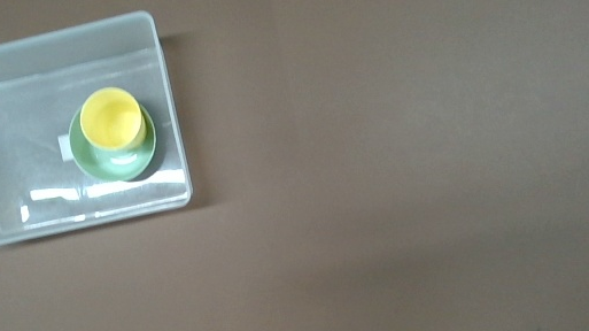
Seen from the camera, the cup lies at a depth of 55.8 cm.
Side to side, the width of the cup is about 7.6 cm.
